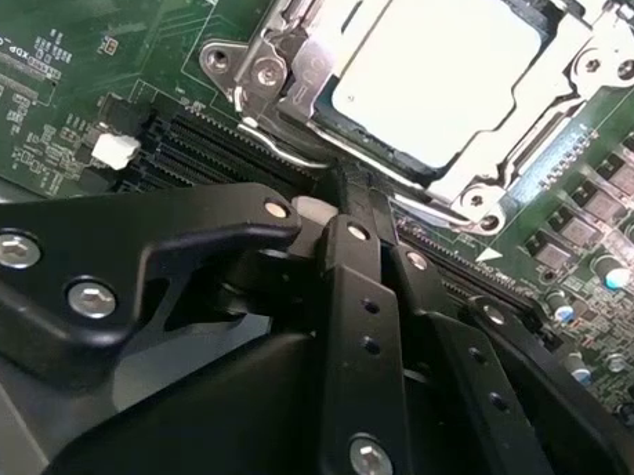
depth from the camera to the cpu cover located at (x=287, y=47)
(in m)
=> 0.135 m
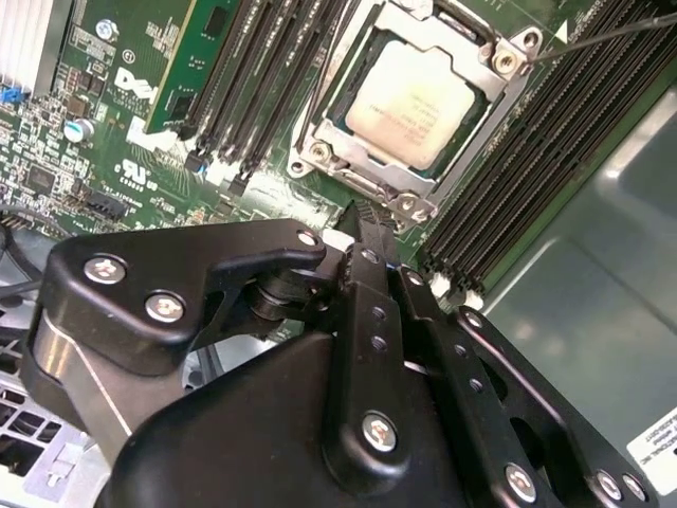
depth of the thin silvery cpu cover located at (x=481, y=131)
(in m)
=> 0.182 m
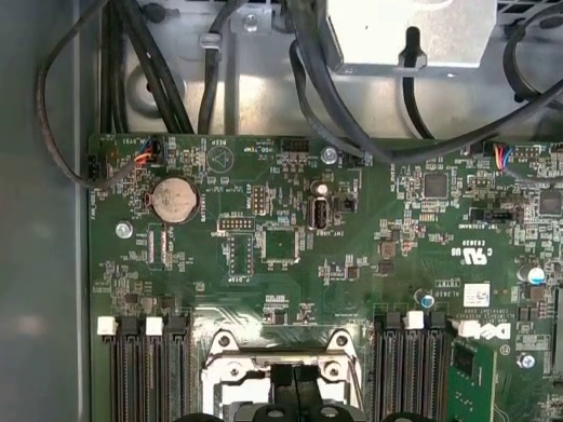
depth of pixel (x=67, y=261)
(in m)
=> 0.179 m
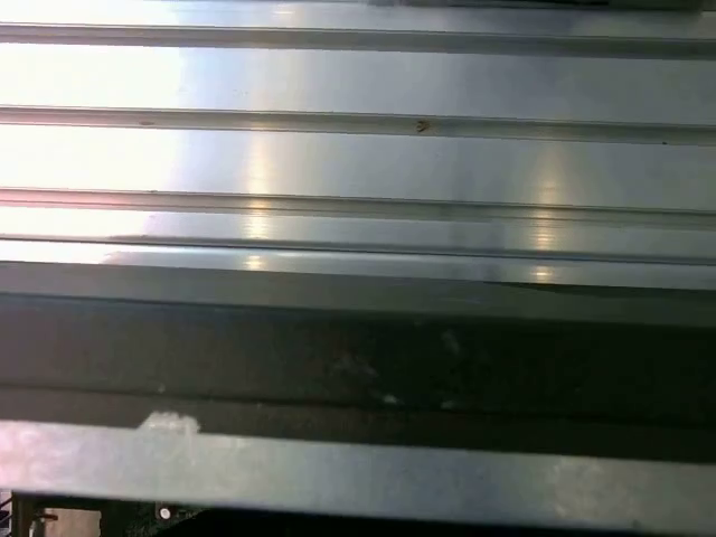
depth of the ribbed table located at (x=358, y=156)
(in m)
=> 0.212 m
